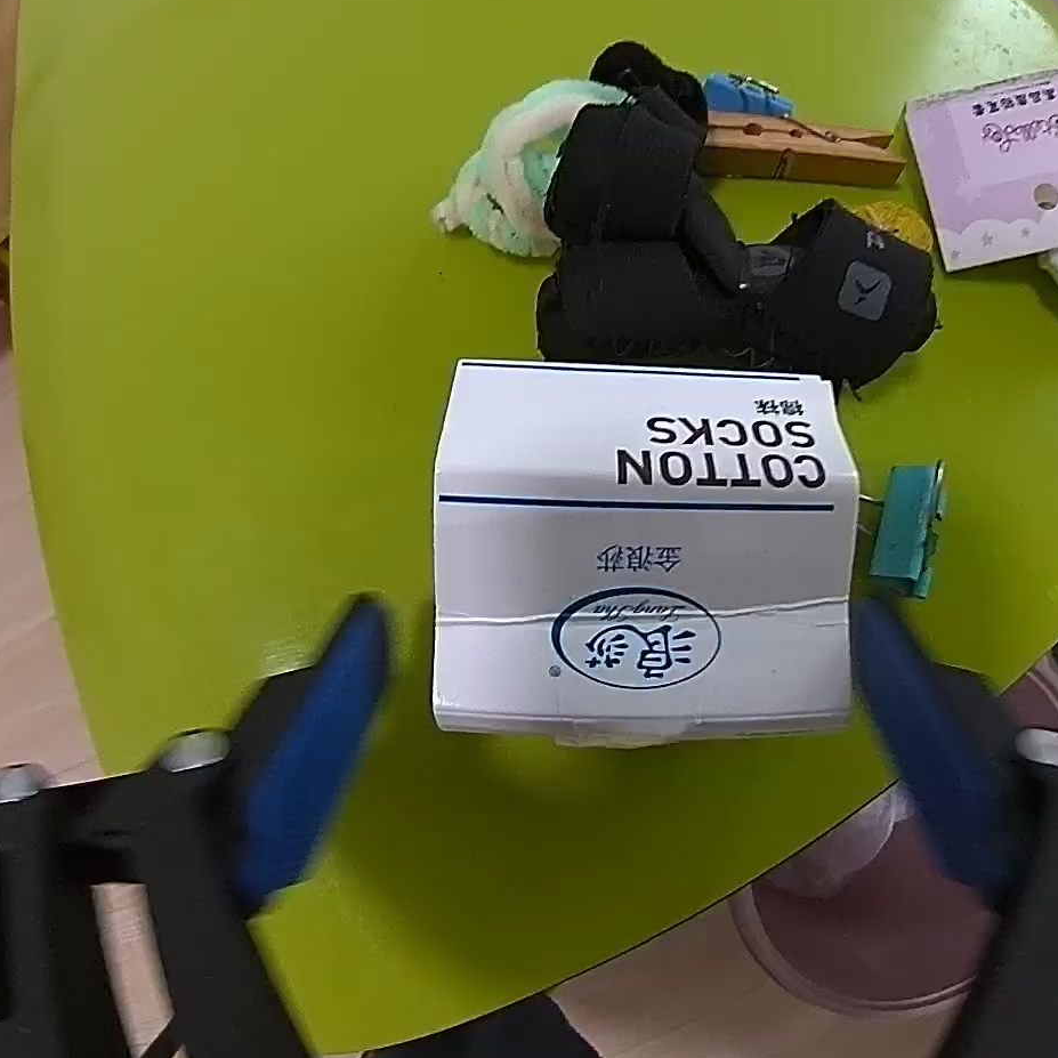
Prompt: Which side of centre, left or right, is the only one the teal metal binder clip near 902,530 is present in?
Response: right

Prompt: Trimming the image from the top edge downward, which of the teal metal binder clip near 902,530 or the wooden clothespin near 797,153 stays visible longer?
Response: the teal metal binder clip

Prompt: A vertical line starts at the photo's centre and slides sideways. To reach a side edge without ever crossing the pink card near 1032,166, which way should it slide, left or right?
Response: left

Prompt: Which of the two gets the larger horizontal pixel coordinate, the pink card near 1032,166 or the wooden clothespin near 797,153?
Response: the pink card

